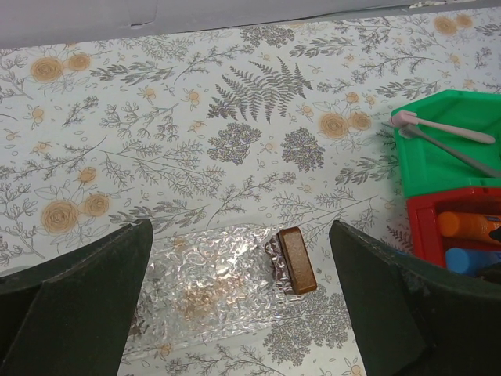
- What left-right shift would put the TCP in line with the orange tube at pixel (468, 226)?
- right by 24.7cm
- Compute the distance from the fingertips to the grey toothbrush at pixel (409, 131).
- approx. 31.4cm
- Suppose you drive the end effector forward by 7cm. Would you still come up short of the orange tube at pixel (468, 226)?
- yep
